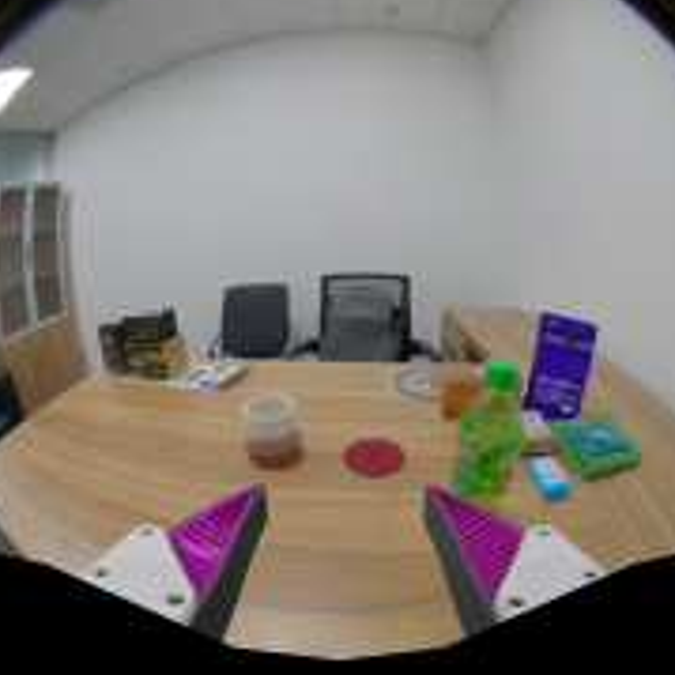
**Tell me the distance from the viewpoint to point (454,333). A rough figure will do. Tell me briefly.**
About 134 centimetres from the camera.

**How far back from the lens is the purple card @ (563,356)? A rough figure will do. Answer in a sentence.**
The camera is 48 centimetres from the purple card @ (563,356).

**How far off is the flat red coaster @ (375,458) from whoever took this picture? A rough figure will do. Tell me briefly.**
About 45 centimetres.

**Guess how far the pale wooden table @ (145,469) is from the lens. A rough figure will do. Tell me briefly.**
About 41 centimetres.

